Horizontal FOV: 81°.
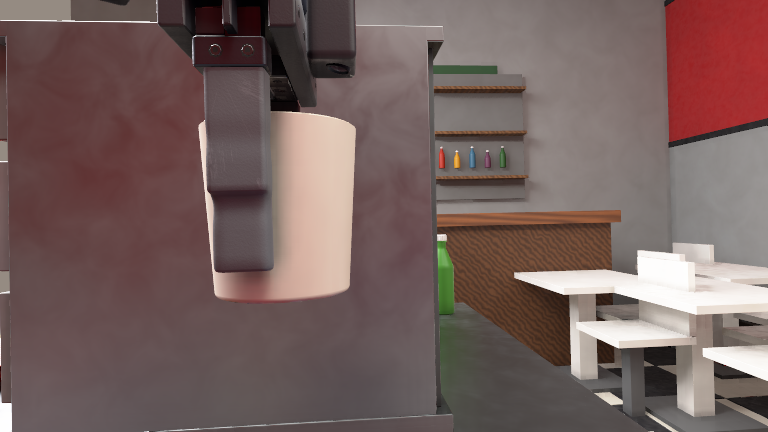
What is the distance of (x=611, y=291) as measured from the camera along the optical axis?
2.556m

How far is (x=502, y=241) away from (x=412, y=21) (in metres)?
2.665

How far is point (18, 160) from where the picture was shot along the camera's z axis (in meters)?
0.502

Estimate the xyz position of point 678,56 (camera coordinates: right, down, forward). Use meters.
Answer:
(3.095, -1.676, 4.714)

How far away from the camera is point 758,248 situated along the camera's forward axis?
3.846m

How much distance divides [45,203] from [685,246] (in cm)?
440.2

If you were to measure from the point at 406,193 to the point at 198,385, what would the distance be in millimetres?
328

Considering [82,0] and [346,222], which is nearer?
[346,222]

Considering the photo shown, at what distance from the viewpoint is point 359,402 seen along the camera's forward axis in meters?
0.531

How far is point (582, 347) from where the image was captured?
2.943 metres

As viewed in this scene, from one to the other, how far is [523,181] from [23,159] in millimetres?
4588

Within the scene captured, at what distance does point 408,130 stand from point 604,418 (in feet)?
1.479

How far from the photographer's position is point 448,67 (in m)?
4.663

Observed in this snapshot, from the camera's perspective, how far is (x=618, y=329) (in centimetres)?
248.4

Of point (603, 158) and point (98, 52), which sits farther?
point (603, 158)

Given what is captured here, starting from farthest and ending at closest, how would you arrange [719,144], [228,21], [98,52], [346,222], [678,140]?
[678,140]
[719,144]
[98,52]
[346,222]
[228,21]

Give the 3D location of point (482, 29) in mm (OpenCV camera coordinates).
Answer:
(1036, -1962, 4719)

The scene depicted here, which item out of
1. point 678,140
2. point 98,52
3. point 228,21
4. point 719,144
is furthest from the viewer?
point 678,140

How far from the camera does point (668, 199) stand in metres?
4.870

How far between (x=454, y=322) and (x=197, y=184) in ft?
2.632

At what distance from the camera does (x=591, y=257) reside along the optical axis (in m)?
3.330

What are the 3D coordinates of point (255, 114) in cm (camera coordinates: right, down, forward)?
(-4.6, -3.6, 15.9)

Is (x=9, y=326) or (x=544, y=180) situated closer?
(x=9, y=326)
